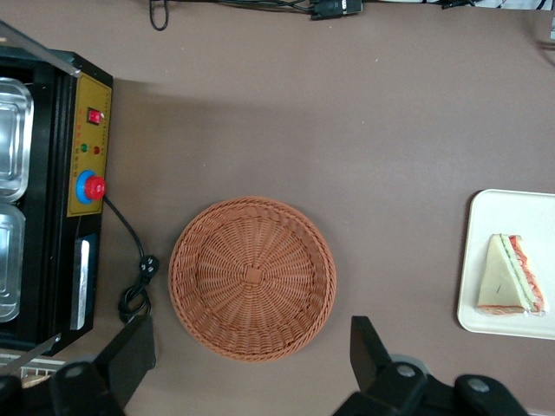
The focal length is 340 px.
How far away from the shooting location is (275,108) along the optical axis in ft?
2.024

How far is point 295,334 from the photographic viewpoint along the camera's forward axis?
59.9cm

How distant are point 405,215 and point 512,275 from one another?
8.03 inches

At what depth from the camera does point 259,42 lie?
0.611 metres

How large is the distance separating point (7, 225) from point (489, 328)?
841 millimetres

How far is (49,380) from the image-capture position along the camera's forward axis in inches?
4.01

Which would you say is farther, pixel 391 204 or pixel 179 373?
pixel 179 373

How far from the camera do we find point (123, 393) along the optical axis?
4.74 inches

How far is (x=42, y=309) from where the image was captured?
525mm

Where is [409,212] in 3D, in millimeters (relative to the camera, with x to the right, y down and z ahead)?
(239, 0, 618)

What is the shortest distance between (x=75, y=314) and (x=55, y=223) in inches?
6.30

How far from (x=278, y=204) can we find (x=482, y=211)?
0.373 meters

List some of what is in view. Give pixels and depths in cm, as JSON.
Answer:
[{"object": "cream tray", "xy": [503, 212], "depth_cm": 60.7}, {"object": "sandwich", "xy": [512, 277], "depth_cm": 57.3}, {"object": "round reddish-brown basket", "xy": [252, 277], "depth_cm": 62.1}]

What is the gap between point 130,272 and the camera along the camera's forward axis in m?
0.649

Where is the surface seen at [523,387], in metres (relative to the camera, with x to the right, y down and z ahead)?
(0.457, 0.329, 0.630)

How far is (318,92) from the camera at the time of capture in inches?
24.06

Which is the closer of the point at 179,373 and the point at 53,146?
the point at 53,146

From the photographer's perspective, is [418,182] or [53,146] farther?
[418,182]
